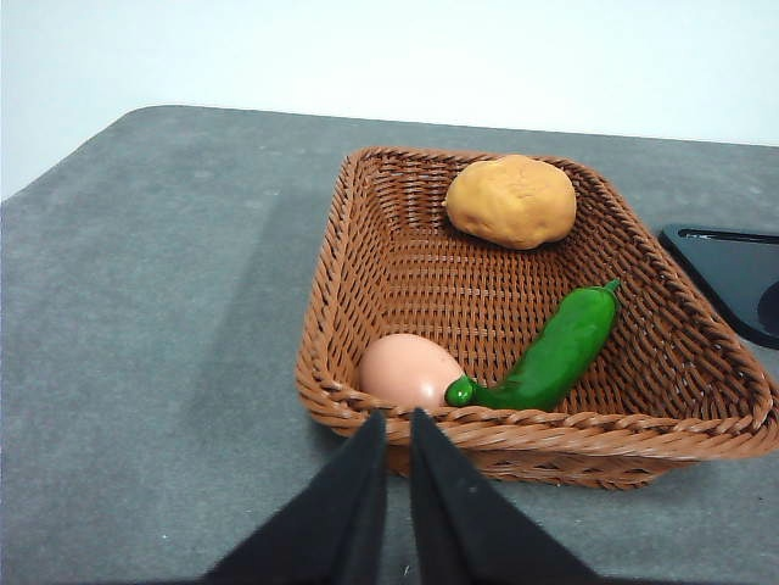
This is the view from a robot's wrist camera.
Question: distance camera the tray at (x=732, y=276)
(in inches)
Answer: 16.9 in.

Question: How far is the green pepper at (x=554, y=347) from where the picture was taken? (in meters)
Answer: 0.281 m.

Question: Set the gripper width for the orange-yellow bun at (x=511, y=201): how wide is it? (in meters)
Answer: 0.065 m.

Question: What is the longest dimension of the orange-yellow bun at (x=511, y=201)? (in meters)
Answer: 0.092 m.

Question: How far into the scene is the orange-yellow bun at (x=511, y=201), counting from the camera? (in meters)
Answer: 0.378 m.

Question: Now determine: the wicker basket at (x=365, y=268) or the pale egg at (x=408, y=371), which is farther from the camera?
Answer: The wicker basket.

